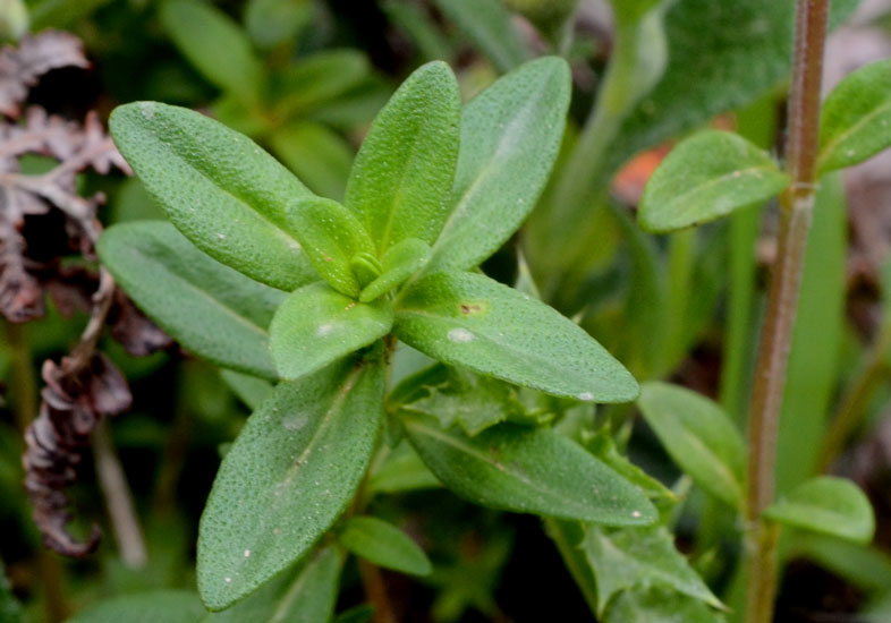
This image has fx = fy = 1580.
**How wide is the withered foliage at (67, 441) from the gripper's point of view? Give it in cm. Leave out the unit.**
0.4

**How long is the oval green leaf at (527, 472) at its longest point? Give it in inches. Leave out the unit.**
0.5

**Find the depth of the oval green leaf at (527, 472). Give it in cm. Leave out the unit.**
8.1

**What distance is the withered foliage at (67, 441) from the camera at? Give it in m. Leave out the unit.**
0.089

